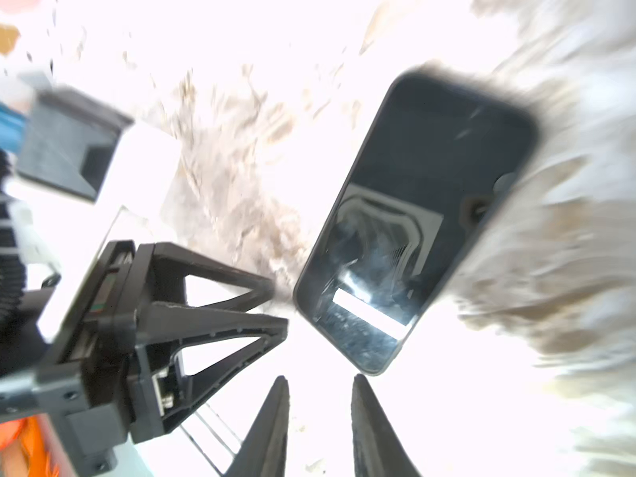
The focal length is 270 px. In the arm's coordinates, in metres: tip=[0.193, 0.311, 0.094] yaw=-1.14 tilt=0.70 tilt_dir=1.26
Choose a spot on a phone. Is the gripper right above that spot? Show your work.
Phone: pixel (419, 207)
Spot straight below the gripper: (385, 325)
Error right in the picture: about 0.020 m
Error up in the picture: about 0.065 m
Picture right, in the arm's axes = (cos(yaw), sin(yaw)) = (cos(-1.14), sin(-1.14)) = (0.418, -0.909)
Picture up, in the arm's axes = (-sin(yaw), cos(yaw)) = (0.909, 0.418)
Move = error right * picture right + error up * picture up = 0.020 * (0.418, -0.909) + 0.065 * (0.909, 0.418) = (0.067, 0.009) m
New position = tip + move = (0.193, 0.311) + (0.067, 0.009) = (0.260, 0.320) m
Length of the move = sqrt(0.067^2 + 0.009^2) = 0.068 m
Lined up (within 0.02 m)? 0.068 >= 0.02, so no
